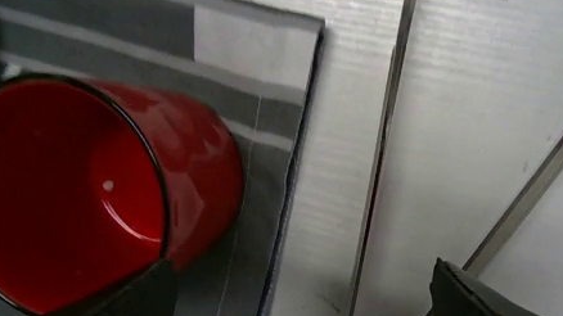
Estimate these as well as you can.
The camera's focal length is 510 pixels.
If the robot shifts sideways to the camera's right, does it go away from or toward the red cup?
Away from.
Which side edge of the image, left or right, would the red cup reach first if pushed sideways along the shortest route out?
Left.
